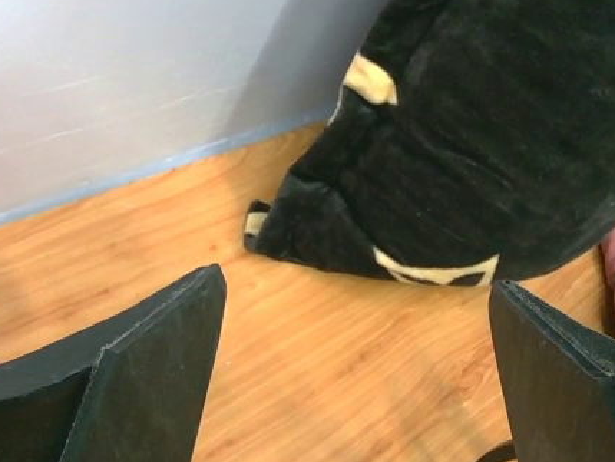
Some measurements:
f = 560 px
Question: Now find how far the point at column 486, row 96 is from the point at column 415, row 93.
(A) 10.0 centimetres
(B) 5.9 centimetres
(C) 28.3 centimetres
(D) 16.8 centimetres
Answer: (B)

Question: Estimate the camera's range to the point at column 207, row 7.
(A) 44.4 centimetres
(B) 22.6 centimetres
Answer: (A)

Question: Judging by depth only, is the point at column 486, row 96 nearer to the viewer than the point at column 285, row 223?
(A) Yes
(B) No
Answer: (A)

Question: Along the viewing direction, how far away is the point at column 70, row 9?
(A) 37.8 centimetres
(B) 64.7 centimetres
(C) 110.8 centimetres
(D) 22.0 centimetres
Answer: (A)

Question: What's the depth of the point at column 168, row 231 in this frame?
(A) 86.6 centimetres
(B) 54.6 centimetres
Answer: (B)

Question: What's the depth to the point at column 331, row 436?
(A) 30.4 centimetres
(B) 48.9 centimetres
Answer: (B)

